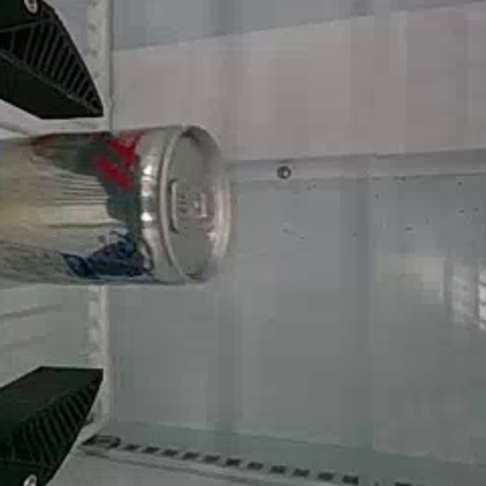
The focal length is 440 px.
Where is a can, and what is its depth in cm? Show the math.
Pixel: (63, 207)
Opposite edges: (62, 134), (62, 282)
Apparent span = 282 - 134 = 148 px
Real span: about 4.8 cm
Distance from the camera = focal length * real span / apparent span = 440 * 4.8 / 148 = 14.3 cm
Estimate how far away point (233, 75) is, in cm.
28.9
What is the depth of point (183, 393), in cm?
31.5
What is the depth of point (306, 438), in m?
0.293
